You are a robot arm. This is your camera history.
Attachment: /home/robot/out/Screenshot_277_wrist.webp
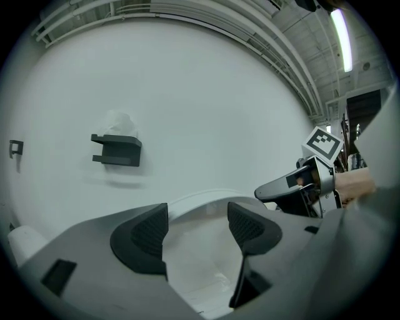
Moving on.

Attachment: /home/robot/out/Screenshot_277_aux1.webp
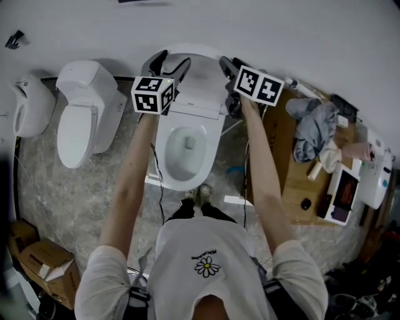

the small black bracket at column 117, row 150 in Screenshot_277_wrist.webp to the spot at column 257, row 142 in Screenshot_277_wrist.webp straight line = 29.7 in
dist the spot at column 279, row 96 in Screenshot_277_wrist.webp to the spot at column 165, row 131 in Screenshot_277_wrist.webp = 53.8 in
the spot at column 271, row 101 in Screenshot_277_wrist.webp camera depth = 28.2 in
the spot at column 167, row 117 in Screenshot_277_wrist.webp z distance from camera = 15.1 in
